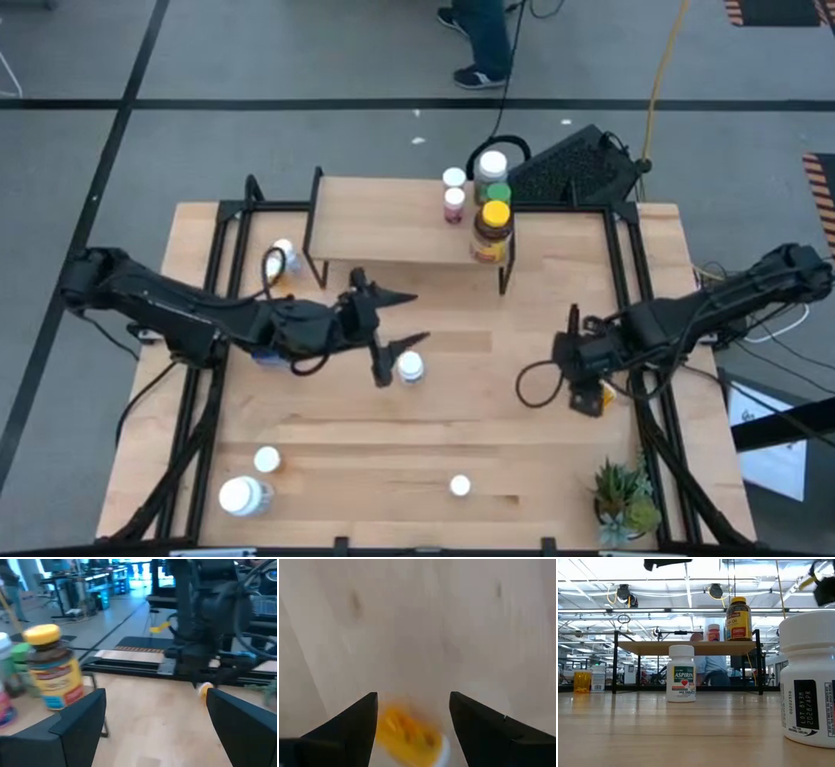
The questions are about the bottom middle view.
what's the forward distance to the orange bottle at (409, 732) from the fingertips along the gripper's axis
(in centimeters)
6.0 cm
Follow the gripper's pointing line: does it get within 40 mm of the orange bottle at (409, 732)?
Nope
